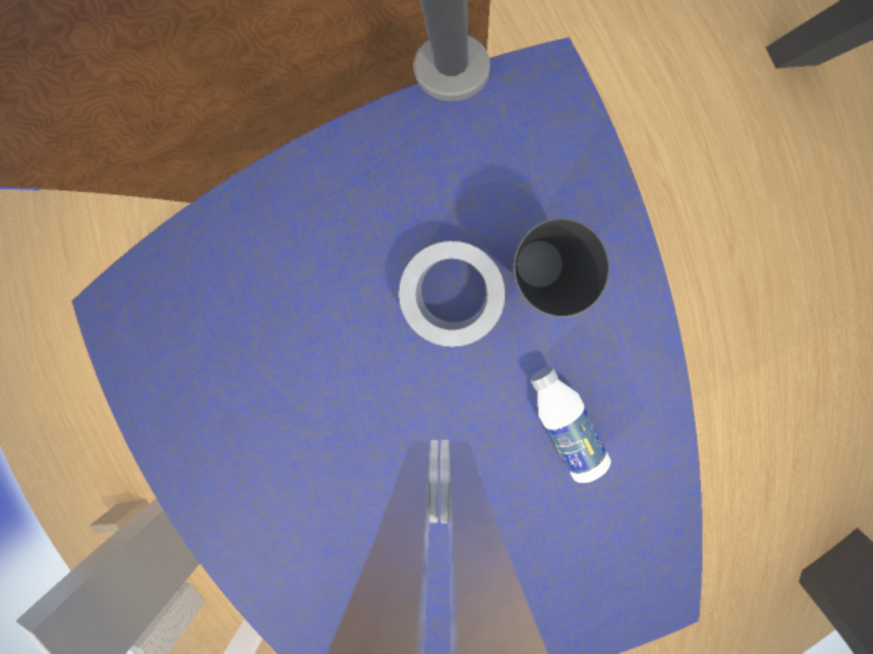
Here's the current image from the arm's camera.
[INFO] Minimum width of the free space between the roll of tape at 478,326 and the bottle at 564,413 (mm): 78 mm
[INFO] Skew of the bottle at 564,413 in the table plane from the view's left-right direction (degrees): 59°
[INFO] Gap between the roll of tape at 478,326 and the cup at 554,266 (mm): 14 mm
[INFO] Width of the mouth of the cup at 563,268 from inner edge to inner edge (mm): 84 mm
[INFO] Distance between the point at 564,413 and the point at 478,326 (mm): 139 mm
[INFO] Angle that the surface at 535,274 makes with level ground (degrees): 0°
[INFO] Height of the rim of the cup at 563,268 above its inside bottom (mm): 117 mm
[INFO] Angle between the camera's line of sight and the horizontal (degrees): 78°
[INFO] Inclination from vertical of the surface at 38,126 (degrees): 0°
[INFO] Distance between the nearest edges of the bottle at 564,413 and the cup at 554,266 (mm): 84 mm
